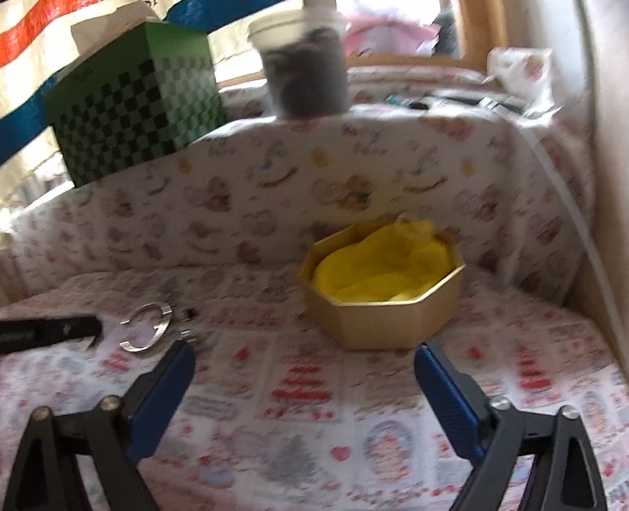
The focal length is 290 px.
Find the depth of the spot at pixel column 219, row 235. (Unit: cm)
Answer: 29.7
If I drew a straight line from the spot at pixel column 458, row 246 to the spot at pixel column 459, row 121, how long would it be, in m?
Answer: 0.127
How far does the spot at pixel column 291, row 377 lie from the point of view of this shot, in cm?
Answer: 18.4
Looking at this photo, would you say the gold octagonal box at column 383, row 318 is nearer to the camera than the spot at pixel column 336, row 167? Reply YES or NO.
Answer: YES
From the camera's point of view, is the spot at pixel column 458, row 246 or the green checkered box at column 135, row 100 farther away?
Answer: spot at pixel column 458, row 246
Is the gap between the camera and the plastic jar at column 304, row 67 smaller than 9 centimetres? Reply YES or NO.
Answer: NO
